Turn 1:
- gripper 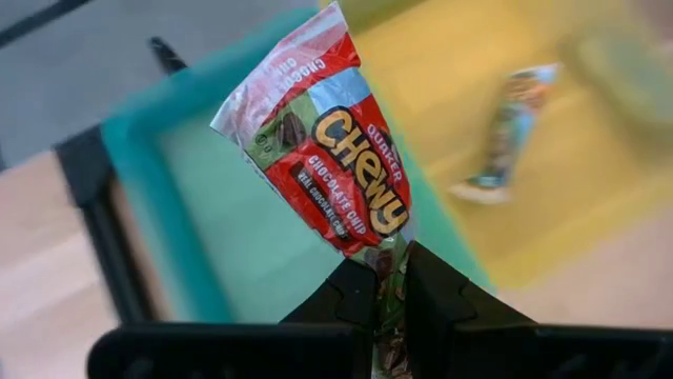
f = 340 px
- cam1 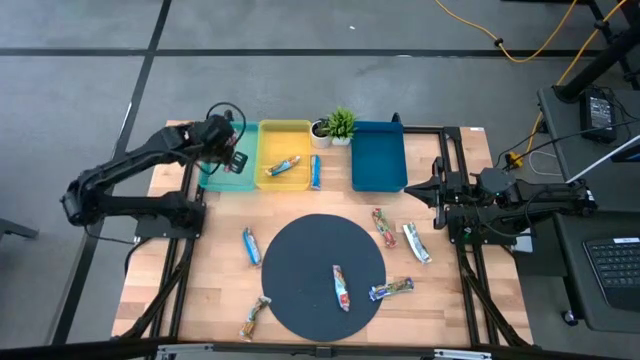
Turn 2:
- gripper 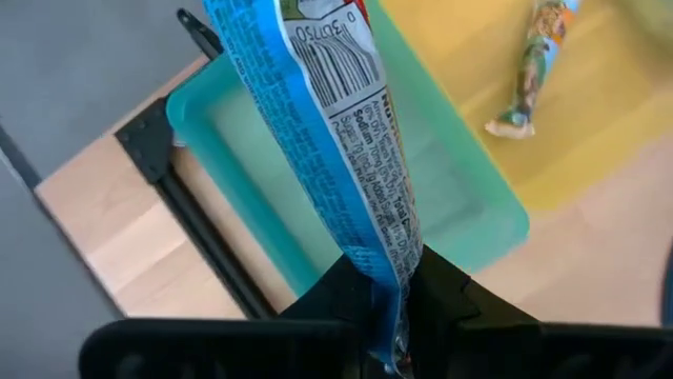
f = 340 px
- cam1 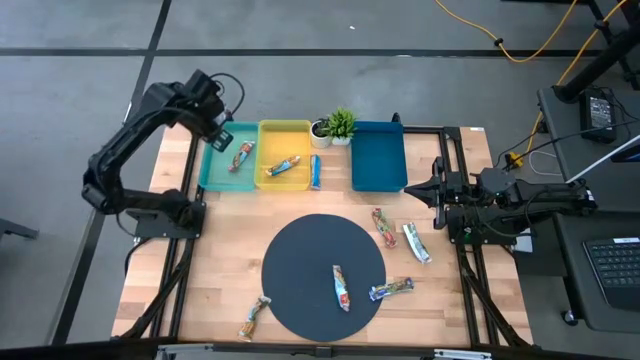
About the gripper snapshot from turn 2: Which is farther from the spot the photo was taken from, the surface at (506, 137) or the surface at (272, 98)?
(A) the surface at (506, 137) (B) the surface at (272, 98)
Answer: A
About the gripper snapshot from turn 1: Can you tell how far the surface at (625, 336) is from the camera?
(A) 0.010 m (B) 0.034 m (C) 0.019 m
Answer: B
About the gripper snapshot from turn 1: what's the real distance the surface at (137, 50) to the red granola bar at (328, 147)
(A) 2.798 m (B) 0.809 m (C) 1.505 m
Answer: C
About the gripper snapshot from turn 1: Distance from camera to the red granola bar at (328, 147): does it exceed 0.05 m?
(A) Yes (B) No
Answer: A
